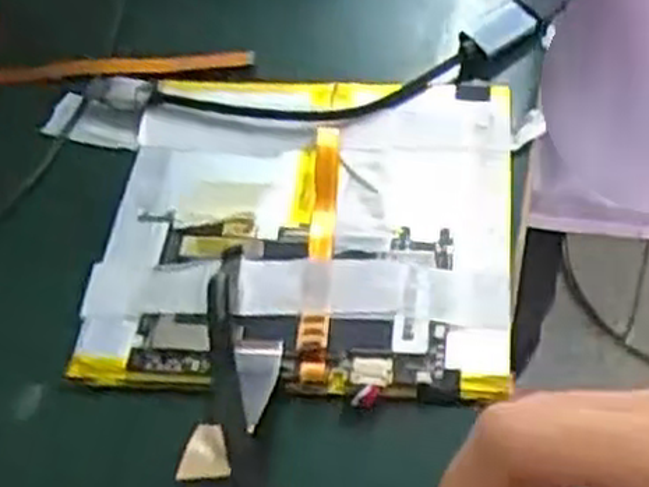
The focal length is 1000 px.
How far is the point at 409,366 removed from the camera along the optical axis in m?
0.29

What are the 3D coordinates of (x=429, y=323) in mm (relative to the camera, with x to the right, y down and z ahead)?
(31, 24, 297)

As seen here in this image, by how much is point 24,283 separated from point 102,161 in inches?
2.16

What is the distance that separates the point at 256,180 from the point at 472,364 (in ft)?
0.33

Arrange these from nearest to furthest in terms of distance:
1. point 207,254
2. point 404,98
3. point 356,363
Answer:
point 356,363 → point 207,254 → point 404,98

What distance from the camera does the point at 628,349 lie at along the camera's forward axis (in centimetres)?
116.2

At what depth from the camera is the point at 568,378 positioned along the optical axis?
1.16 m

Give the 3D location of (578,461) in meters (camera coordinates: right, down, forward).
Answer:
(0.054, 0.046, 0.211)

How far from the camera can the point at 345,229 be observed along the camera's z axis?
0.32 metres

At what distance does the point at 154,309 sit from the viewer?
0.31 m

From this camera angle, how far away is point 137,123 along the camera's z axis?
0.36 meters

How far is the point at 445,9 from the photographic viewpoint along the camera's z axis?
39.3 cm

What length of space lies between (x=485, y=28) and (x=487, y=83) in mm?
23

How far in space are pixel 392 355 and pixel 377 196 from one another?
0.06 metres

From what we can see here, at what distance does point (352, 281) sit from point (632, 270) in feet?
2.98

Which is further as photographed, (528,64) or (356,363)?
(528,64)

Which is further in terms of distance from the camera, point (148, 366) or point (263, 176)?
point (263, 176)

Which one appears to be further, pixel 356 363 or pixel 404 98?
pixel 404 98

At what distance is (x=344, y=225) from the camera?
0.32m

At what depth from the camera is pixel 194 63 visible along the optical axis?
0.38m

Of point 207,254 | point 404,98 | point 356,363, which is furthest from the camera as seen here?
point 404,98

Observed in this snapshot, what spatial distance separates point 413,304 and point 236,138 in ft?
0.31

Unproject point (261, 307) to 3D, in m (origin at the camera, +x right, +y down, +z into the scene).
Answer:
(-0.019, 0.019, 0.306)
